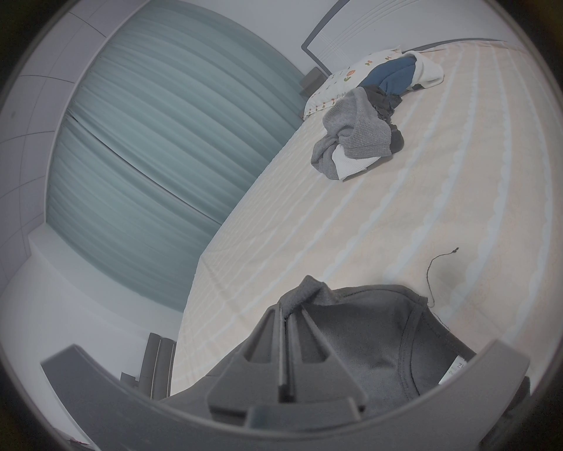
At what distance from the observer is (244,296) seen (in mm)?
367

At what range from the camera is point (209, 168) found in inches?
50.48

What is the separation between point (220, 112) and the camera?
3.611 feet

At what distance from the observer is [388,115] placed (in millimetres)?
281

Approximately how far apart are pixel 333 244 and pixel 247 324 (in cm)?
25.3

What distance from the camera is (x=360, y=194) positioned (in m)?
0.26

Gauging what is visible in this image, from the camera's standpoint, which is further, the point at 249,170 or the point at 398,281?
the point at 249,170

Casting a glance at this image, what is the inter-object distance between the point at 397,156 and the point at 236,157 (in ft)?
4.44

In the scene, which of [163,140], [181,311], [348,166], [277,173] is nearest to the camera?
[348,166]

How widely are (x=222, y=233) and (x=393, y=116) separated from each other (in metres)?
1.07

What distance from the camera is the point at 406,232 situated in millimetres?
163

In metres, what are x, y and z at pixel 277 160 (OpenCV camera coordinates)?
(-0.021, -0.409, 0.920)

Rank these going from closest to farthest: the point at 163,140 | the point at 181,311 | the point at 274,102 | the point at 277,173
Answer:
the point at 277,173 < the point at 163,140 < the point at 274,102 < the point at 181,311

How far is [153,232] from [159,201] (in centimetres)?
38.2

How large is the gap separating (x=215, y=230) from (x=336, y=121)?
1517mm

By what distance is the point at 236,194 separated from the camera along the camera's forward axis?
1450 mm

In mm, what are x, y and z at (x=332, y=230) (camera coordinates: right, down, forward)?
(93, 9, 269)

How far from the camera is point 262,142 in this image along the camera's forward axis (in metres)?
1.33

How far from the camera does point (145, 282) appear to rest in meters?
1.56

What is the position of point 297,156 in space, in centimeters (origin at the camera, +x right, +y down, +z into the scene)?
(7.4, -31.0, 65.7)

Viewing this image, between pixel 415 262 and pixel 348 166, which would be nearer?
pixel 415 262

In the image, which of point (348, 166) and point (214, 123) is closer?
point (348, 166)

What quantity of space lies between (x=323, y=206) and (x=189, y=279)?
2.04m
